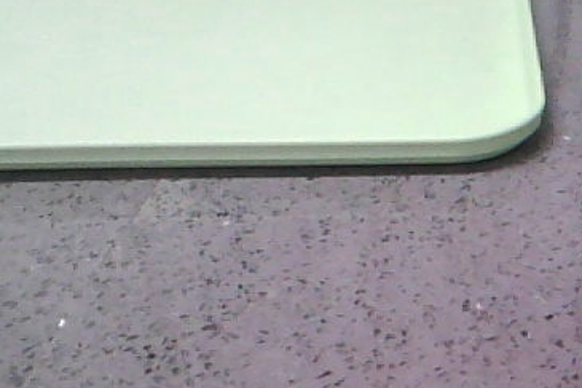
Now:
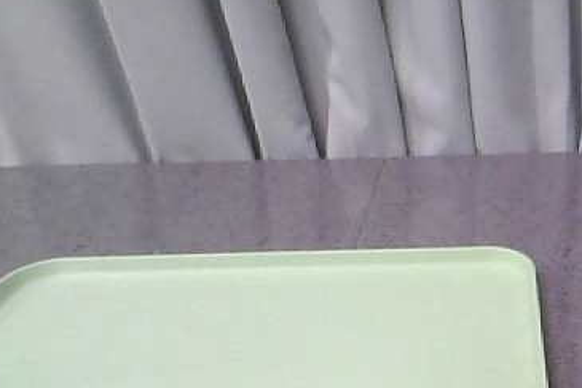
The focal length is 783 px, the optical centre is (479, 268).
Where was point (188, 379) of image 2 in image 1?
[102, 41]
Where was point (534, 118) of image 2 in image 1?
out of view
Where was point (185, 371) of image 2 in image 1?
[99, 35]
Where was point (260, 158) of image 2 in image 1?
out of view
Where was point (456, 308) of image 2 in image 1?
out of view
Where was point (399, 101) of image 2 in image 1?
out of view
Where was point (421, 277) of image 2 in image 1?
out of view
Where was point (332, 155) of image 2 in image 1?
out of view
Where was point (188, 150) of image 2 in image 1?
out of view
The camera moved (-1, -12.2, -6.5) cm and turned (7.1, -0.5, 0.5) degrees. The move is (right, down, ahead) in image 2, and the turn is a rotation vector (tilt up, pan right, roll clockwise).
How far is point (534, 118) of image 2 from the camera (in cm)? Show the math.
In image 1: out of view, so can't triangulate
Depth: about 78.2 cm
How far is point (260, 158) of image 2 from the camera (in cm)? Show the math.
In image 1: out of view, so can't triangulate
Depth: about 79.5 cm
